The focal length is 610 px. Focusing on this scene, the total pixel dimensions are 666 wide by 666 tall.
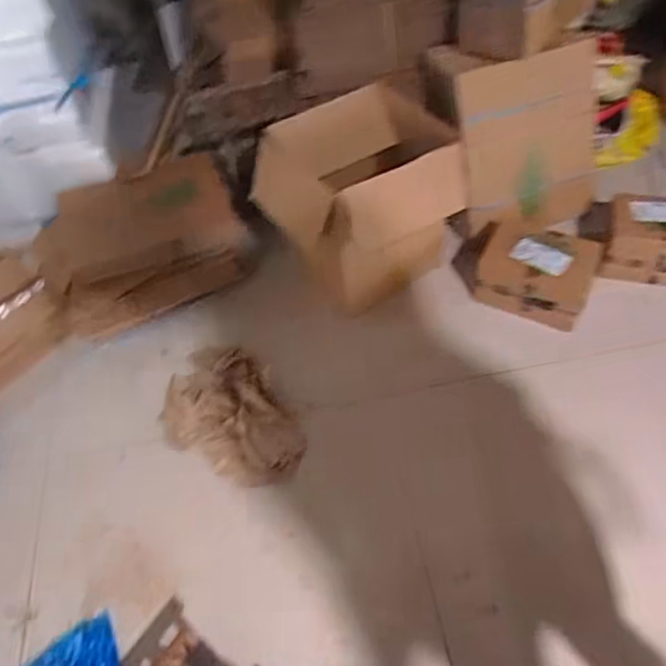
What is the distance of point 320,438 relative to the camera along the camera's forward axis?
4.523 ft

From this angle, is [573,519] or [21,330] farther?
[21,330]

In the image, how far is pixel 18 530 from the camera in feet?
4.075

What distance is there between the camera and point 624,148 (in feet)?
6.098

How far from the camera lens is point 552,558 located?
119.6 centimetres

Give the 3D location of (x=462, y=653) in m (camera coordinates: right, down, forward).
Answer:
(0.234, 0.580, 1.102)

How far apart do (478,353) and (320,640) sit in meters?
0.743

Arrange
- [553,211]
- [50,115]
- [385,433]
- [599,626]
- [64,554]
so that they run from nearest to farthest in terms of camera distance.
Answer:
[599,626], [64,554], [385,433], [50,115], [553,211]

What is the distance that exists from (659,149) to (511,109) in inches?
22.85

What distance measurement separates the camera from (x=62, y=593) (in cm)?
117.6

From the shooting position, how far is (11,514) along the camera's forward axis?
1244mm

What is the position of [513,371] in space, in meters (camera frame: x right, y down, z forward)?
(0.434, 0.094, 1.466)

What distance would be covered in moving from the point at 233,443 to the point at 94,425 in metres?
0.345

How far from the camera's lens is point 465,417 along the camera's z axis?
140.8 cm

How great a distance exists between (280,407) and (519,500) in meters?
0.559

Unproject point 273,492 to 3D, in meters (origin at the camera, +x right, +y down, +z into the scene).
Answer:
(-0.130, 0.347, 1.326)

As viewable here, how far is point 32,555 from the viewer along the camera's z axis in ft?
3.960

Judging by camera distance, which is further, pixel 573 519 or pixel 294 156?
pixel 294 156

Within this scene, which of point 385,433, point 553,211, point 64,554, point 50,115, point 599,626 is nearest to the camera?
point 599,626

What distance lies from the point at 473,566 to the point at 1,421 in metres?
1.061

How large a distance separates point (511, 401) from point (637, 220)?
0.587 metres

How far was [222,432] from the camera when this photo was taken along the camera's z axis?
4.528 feet
